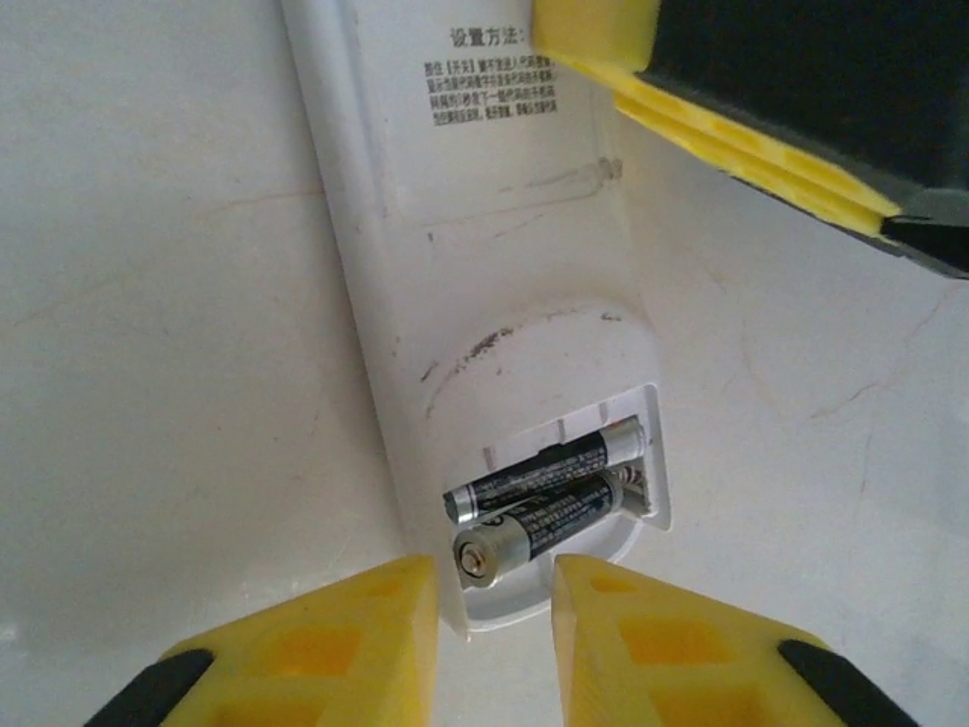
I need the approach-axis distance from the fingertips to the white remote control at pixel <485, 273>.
26 millimetres
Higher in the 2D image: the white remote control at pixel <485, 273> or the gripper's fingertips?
the white remote control at pixel <485, 273>
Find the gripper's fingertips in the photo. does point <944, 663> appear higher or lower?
lower
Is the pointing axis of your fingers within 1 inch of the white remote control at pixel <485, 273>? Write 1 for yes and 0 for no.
0
